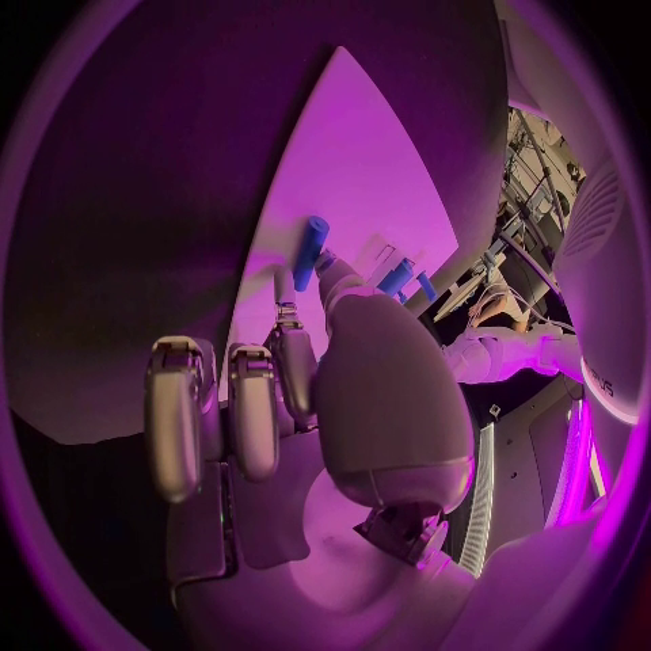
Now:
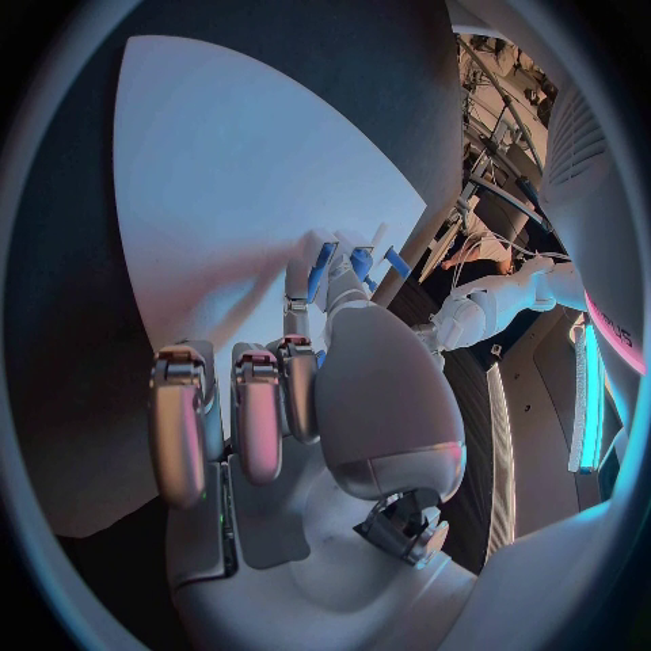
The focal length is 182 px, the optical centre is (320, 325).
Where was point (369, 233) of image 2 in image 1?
[412, 253]
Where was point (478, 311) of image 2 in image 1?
[485, 354]
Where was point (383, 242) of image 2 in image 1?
[420, 263]
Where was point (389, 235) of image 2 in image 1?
[426, 260]
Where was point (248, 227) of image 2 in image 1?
[348, 209]
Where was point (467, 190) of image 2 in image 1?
[496, 246]
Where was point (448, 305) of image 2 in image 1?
[460, 341]
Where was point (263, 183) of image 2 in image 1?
[367, 185]
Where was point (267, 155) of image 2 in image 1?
[376, 168]
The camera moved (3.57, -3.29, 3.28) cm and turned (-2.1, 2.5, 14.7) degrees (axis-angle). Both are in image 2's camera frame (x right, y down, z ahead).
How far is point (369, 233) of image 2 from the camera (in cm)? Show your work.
Same point in image 1: (412, 253)
Lens distortion: too large to triangulate
Estimated depth ≈ 19.3 cm
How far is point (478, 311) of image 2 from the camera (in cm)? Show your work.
Same point in image 1: (485, 354)
Lens distortion: too large to triangulate
Estimated depth ≈ 32.1 cm
